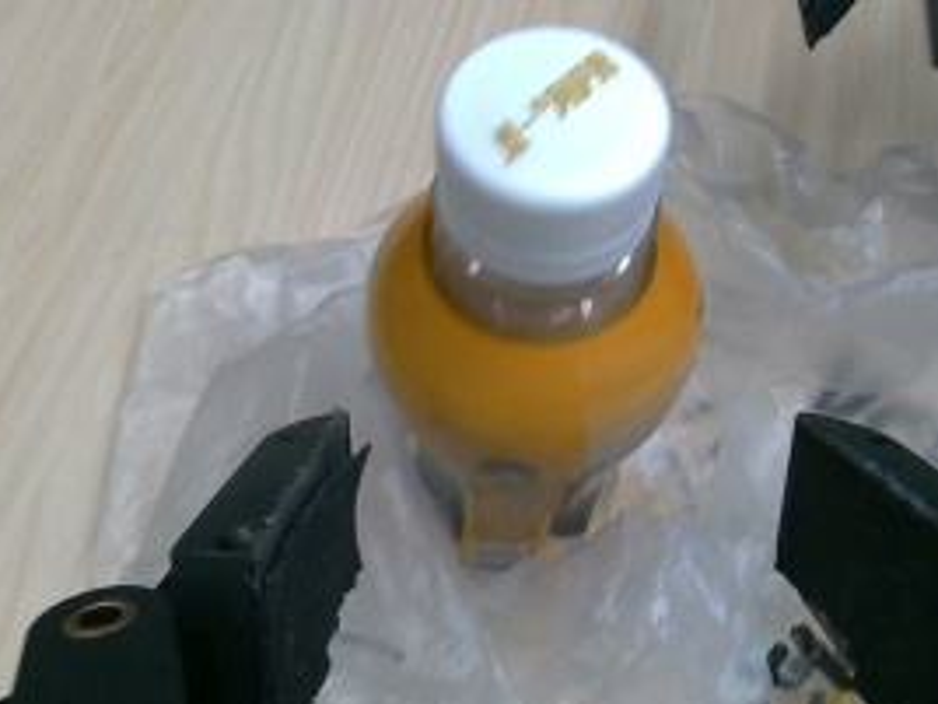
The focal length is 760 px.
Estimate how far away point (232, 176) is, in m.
0.294
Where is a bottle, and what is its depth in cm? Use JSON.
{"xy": [533, 306], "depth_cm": 10.6}
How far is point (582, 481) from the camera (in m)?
0.141
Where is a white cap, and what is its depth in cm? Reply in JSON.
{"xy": [551, 106], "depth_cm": 9.3}
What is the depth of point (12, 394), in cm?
25.8
